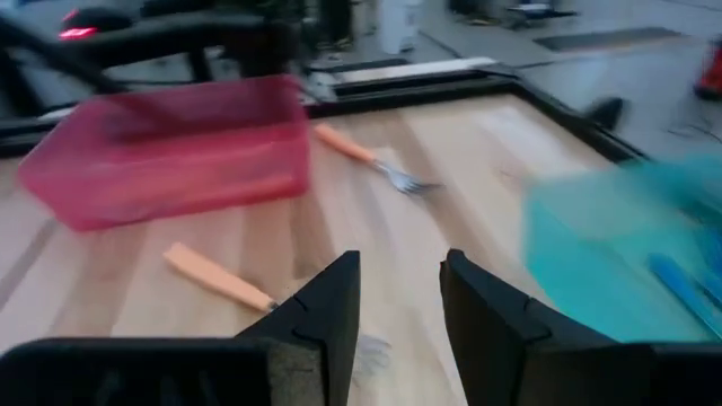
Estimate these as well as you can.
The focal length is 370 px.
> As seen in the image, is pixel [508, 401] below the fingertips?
yes
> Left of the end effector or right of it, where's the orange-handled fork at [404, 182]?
right
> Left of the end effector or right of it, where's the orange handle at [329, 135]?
left
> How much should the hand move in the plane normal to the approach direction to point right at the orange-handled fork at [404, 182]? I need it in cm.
3.3 right, 6.2 down
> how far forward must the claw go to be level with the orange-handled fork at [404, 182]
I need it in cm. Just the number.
28.6
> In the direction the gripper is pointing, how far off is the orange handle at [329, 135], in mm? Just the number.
369
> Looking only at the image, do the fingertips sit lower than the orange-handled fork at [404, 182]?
yes
